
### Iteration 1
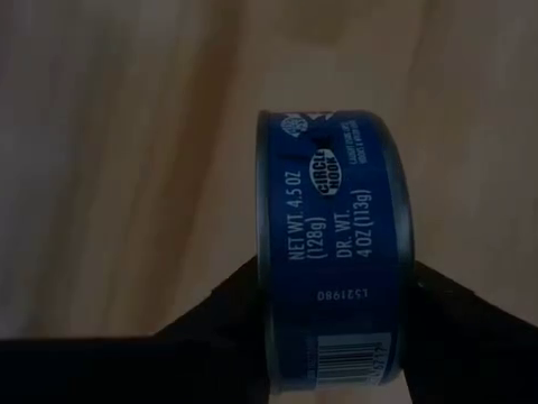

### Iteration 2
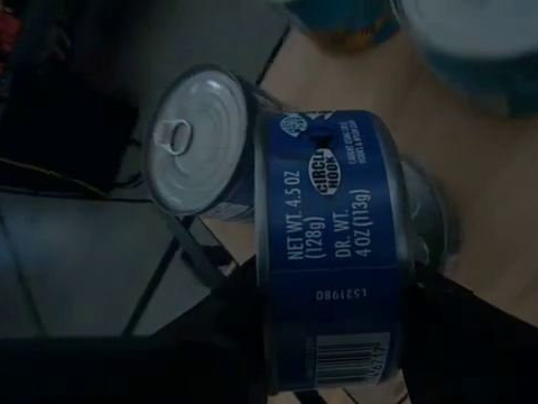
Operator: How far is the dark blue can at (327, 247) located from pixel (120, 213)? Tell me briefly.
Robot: Around 220.3 cm.
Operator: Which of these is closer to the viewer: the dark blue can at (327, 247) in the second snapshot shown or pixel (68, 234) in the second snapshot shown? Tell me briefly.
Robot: The dark blue can at (327, 247) in the second snapshot shown sits closer.
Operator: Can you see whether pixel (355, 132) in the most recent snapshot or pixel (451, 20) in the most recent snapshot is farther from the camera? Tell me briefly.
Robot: Pixel (451, 20) in the most recent snapshot lies farther out.
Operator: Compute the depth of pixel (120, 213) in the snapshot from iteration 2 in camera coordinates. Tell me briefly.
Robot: The depth is 211.3 cm.
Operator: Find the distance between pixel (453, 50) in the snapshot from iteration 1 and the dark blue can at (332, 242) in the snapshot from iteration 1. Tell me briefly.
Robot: About 18.3 cm, straight-line.
